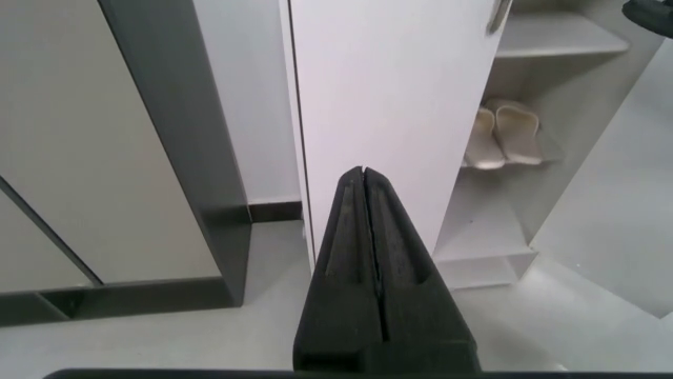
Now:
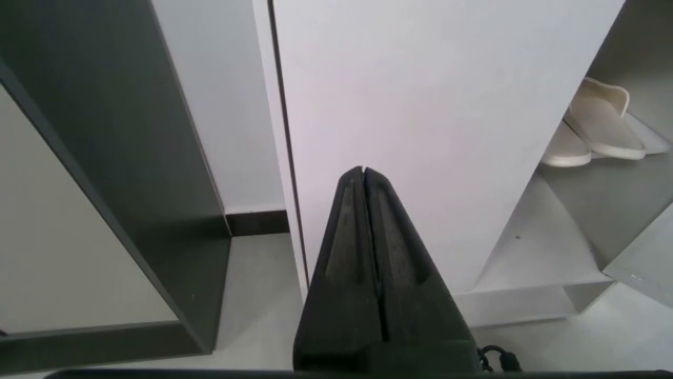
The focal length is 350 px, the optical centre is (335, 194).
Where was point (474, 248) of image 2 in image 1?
[428, 224]
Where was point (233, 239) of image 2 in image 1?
[254, 225]
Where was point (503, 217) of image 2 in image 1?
[444, 202]
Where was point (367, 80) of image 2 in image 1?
[350, 121]
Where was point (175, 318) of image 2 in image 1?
[220, 274]
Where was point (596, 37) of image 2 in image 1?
[475, 98]
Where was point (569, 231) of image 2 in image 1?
[509, 217]
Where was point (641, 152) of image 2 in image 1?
[539, 159]
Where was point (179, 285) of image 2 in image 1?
[223, 251]
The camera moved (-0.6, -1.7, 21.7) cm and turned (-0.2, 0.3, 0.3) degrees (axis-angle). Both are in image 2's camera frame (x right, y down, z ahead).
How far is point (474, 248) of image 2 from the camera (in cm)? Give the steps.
Match in image 1: (428, 224)
Lens distortion: small
Without the rotation = (428, 224) rotated by (0.2, -0.3, -0.3) degrees = (426, 222)
Parallax in x = 426 - 474 = -48 px
Pixels from centre = 426 - 335 = 91 px
Depth = (focal length × move right - pixels from centre × move ahead) / parallax = (350 × (-0.6) - 91 × 21.7) / (-48) = (-210 - 1974.7) / (-48) = -2184.7 / (-48) = 45.5 cm
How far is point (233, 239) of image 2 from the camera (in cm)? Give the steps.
Match in image 1: (254, 225)
Lens distortion: small
Without the rotation = (254, 225) rotated by (0.2, -0.3, -0.3) degrees = (252, 224)
Parallax in x = 252 - 233 = 19 px
Pixels from centre = 252 - 335 = -83 px
Depth = (focal length × move right - pixels from centre × move ahead) / parallax = (350 × (-0.6) - (-83) × 21.7) / 19 = (-210 - (-1801.1)) / 19 = 1591.1 / 19 = 83.7 cm
